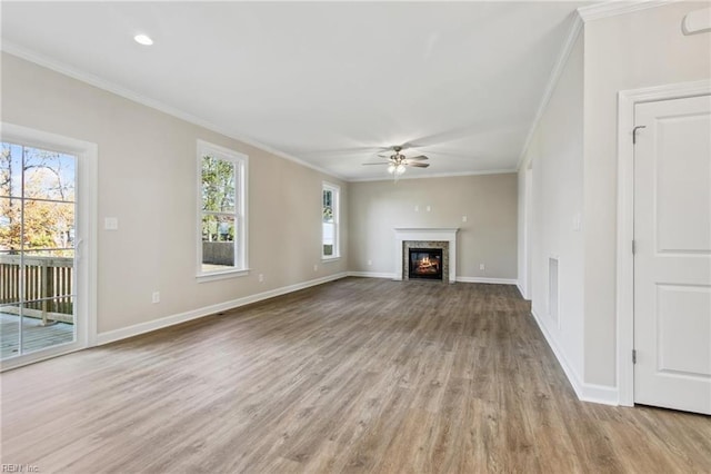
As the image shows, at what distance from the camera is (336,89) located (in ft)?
11.7

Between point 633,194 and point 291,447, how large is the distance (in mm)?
2585

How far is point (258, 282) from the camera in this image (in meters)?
5.78

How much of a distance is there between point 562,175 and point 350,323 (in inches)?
113

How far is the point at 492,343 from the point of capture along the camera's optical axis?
3.56 metres

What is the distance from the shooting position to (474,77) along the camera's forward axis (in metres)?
3.28

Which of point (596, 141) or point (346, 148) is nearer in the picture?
point (596, 141)

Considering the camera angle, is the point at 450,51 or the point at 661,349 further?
the point at 450,51

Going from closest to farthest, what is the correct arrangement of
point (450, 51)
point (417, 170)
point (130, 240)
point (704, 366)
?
point (704, 366), point (450, 51), point (130, 240), point (417, 170)

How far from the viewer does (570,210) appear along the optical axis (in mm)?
2705

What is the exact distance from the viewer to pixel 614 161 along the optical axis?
2246 millimetres

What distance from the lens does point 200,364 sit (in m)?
2.96

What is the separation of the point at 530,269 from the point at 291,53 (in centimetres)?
485

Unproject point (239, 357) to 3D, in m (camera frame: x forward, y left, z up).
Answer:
(3.12, 1.07, -1.11)

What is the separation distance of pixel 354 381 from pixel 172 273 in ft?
9.44

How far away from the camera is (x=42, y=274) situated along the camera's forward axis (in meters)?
3.08

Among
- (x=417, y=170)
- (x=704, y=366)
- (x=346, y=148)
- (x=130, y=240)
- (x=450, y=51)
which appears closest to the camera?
(x=704, y=366)

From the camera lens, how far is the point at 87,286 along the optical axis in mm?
3346

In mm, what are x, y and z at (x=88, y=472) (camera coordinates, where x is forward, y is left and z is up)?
(1603, 1259, -1107)

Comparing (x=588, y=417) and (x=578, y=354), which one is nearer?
(x=588, y=417)

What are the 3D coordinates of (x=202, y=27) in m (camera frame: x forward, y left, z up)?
(2.52, 1.13, 1.55)

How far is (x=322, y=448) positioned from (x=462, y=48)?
3018mm

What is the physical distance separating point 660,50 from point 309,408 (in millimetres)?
3197
